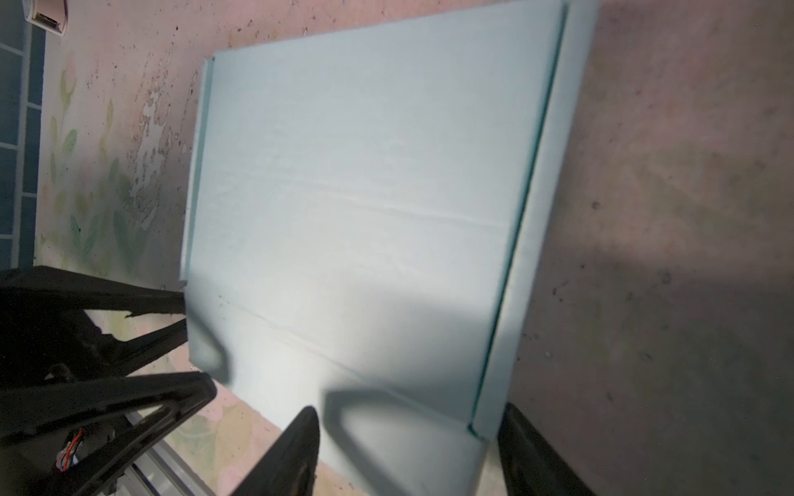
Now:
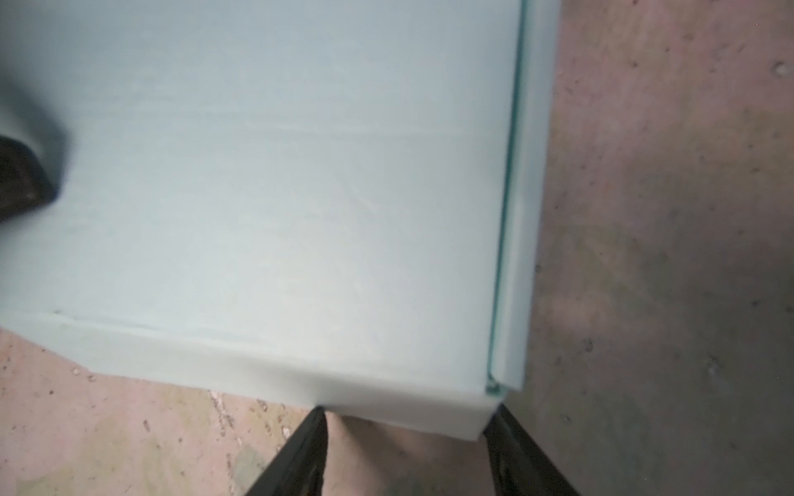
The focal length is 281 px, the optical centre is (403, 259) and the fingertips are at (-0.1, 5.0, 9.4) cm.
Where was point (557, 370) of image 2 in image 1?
[630, 306]
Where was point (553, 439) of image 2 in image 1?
[631, 378]
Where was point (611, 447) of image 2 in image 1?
[707, 388]
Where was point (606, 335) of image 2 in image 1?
[687, 263]
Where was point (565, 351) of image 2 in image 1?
[637, 285]
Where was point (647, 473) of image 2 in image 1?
[763, 417]
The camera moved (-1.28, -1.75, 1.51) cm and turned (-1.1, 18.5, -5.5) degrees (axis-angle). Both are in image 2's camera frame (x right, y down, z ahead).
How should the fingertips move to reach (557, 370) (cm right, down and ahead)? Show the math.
Same point in image 1: (630, 306)
Lens distortion: small
Without the rotation = (630, 306) rotated by (1.1, -18.5, 5.5) degrees = (503, 307)
Disparity in y = 307 - 370 = -63 px
Pixels from centre = 307 - 259 = 48 px
Depth = (focal length × move down - pixels from centre × move ahead) / disparity = (281 × (-1.75) - 48 × 1.51) / (-63) = (-491.75 - 72.48) / (-63) = -564.23 / (-63) = 9.0 cm
Right of the camera ≈ 4.9 cm
Down from the camera ≈ 3.3 cm
From the fingertips = (right, down, depth) - fingertips = (4.9, 3.3, 9.0) - (-0.1, 5.0, 9.4) = (5.0, -1.7, -0.4) cm
Would closing now pinch that exact spot? no
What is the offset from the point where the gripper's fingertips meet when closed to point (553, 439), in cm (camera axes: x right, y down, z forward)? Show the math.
Same point in image 1: (631, 378)
Lens distortion: small
Without the rotation = (631, 378) rotated by (1.1, -18.5, 5.5) degrees = (498, 366)
Disparity in y = 366 - 439 = -73 px
Pixels from centre = 366 - 259 = 107 px
Depth = (focal length × move down - pixels from centre × move ahead) / disparity = (281 × (-1.75) - 107 × 1.51) / (-73) = (-491.75 - 161.57) / (-73) = -653.32 / (-73) = 8.9 cm
Right of the camera ≈ 4.8 cm
Down from the camera ≈ 5.4 cm
From the fingertips = (right, down, depth) - fingertips = (4.8, 5.4, 8.9) - (-0.1, 5.0, 9.4) = (4.9, 0.4, -0.5) cm
Would closing now pinch that exact spot? maybe
